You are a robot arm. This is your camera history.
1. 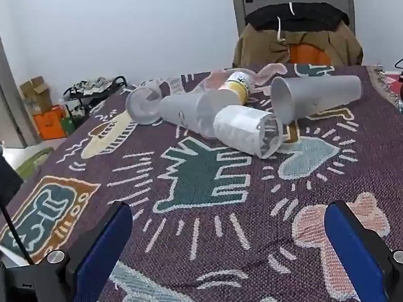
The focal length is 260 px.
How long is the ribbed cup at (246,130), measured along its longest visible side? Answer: 11.4 cm
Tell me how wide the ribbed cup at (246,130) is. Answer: 6.7 cm
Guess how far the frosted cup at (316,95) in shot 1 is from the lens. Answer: 43.0 cm
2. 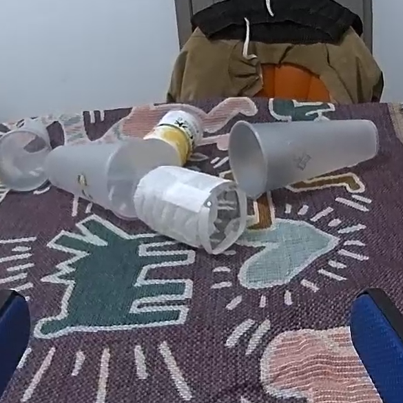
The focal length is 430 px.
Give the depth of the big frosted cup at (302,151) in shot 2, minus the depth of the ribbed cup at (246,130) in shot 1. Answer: 8.8 cm
